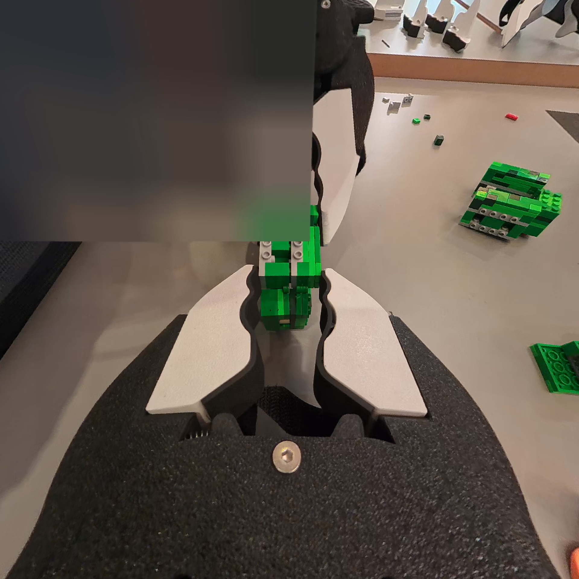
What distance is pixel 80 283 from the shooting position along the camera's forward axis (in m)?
0.19

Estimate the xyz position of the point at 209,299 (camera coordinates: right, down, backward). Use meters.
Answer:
(-0.033, 0.004, -0.100)

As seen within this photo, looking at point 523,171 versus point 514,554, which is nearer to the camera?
point 514,554

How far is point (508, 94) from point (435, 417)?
60.3 centimetres

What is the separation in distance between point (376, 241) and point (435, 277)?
59mm

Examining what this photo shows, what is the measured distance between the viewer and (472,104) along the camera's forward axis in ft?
1.27

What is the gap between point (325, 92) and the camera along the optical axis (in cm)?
14.6

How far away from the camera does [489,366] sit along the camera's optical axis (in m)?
0.17

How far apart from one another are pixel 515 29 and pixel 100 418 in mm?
756

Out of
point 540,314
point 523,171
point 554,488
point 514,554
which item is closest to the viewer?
point 514,554

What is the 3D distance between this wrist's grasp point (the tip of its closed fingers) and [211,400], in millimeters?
91

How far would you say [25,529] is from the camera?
0.392 feet

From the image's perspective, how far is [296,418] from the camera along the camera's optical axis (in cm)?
14.9

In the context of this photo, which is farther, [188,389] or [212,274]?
[212,274]

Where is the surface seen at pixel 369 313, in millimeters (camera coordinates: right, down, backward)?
(31, 9, -95)

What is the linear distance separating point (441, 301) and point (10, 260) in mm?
311

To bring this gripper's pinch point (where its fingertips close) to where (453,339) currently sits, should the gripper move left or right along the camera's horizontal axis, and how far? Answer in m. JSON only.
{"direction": "right", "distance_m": 0.121}

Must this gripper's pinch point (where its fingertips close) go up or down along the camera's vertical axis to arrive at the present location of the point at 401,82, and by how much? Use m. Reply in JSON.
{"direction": "up", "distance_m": 0.354}

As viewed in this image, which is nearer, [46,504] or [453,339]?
[46,504]

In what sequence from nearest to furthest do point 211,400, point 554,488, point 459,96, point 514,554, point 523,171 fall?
point 514,554
point 211,400
point 554,488
point 523,171
point 459,96

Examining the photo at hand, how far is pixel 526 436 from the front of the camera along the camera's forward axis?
0.483ft

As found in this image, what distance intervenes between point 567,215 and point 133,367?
39.6 cm

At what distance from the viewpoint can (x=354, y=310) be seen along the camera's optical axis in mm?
96

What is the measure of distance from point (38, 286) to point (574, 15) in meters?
0.88

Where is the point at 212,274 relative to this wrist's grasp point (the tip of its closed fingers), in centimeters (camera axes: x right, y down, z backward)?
(-6.5, -0.3, -6.0)

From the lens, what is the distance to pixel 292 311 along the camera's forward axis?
0.14m

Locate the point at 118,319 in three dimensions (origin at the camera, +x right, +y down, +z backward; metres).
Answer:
(-0.126, 0.022, -0.179)
